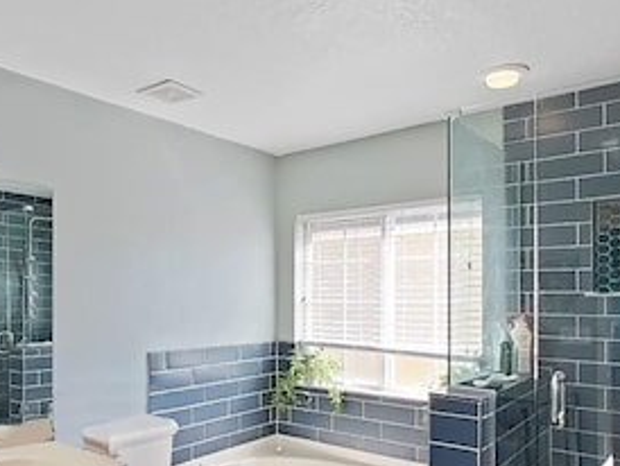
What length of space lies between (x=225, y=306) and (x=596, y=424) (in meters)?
2.06

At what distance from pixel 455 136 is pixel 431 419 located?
4.01 feet

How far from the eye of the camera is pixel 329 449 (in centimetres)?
362

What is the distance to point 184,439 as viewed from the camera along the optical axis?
3.18 m

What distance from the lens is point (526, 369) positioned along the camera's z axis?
9.55 ft

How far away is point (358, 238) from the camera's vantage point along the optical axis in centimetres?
381

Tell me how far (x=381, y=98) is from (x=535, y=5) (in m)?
0.97

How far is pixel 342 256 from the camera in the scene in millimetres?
3878

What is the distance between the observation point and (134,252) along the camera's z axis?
120 inches

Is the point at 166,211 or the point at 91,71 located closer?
the point at 91,71

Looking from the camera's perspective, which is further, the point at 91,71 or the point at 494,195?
the point at 494,195

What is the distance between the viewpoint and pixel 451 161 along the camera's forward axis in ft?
8.81

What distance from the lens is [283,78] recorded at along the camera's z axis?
276 cm

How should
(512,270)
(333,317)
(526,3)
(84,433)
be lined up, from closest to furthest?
(526,3) → (84,433) → (512,270) → (333,317)

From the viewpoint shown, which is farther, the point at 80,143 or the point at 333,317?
the point at 333,317

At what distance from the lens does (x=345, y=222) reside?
12.7 ft

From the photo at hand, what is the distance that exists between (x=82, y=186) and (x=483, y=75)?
1930 millimetres

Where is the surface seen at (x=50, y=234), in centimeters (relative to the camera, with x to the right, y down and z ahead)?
(-124, 1, 261)

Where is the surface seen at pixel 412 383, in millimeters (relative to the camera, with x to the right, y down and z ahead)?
(582, 921, 3530)

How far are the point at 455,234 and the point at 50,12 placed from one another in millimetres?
1844

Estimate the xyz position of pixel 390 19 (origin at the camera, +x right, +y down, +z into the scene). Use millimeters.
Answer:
(255, -740, 2265)

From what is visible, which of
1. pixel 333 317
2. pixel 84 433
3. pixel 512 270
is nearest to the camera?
pixel 84 433

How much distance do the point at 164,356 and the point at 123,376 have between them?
0.31m
